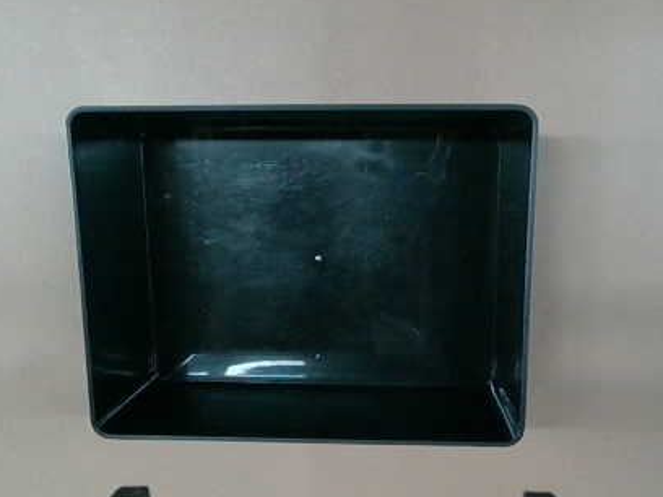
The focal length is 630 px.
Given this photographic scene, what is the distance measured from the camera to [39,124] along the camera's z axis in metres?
0.559

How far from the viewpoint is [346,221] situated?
0.536 m

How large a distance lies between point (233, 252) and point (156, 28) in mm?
194

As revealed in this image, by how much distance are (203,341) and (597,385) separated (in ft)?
1.141

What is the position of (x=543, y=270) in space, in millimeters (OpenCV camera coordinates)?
(180, 19, 520)

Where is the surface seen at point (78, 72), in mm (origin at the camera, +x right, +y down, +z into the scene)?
(-210, -147, 549)

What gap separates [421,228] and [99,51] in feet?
1.000

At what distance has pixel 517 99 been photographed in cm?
50.6

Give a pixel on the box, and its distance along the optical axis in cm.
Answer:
(312, 273), 54.5 cm

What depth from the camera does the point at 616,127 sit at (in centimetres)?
49.8

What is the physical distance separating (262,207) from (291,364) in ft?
0.461

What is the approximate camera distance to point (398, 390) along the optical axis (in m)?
0.538

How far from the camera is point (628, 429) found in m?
0.527

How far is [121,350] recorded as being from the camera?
1.675ft

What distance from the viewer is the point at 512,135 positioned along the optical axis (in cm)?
47.7

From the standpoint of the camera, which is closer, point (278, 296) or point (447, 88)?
point (447, 88)

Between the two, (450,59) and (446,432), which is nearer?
(446,432)

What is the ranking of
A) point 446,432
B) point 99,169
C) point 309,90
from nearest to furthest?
point 446,432 → point 99,169 → point 309,90
